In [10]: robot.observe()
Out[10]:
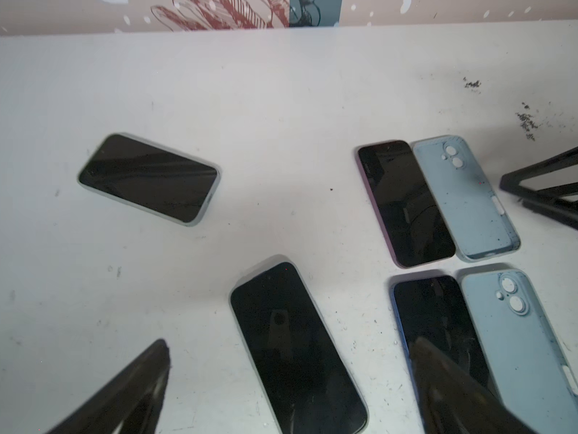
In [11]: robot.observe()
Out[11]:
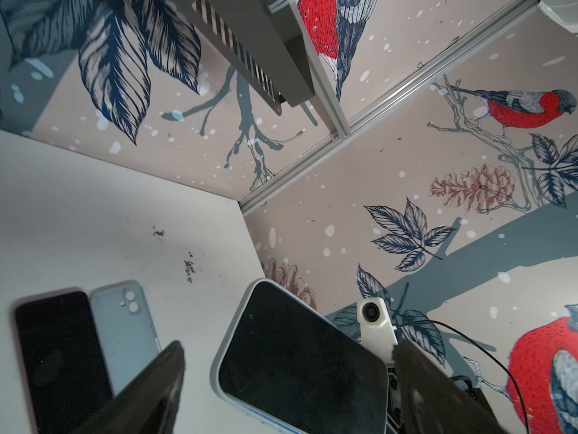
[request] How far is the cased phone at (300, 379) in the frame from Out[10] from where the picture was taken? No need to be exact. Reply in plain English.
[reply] Roughly 0.22 m from the viewpoint.
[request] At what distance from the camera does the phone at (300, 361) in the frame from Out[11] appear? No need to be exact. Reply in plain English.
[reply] Depth: 0.16 m.
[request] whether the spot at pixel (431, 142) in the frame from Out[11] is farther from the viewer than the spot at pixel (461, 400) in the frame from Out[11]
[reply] Yep
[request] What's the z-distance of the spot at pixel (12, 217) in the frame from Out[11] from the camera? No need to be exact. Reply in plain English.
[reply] Its depth is about 0.31 m.
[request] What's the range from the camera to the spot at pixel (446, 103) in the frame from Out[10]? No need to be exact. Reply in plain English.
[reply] Its depth is about 0.36 m.
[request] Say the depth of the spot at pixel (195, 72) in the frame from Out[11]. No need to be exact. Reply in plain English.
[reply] I'd estimate 0.43 m.
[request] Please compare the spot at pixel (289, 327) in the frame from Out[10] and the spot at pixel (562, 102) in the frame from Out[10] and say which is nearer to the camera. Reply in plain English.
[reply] The spot at pixel (289, 327) in the frame from Out[10] is nearer the lens.
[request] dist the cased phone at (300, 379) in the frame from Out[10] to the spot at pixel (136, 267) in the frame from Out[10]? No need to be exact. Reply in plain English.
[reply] It comes to 0.19 m.
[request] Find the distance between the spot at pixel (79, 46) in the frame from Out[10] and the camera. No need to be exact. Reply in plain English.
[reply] Roughly 0.37 m from the viewpoint.
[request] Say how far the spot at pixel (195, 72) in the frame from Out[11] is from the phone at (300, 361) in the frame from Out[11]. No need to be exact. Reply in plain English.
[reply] Just about 0.45 m.
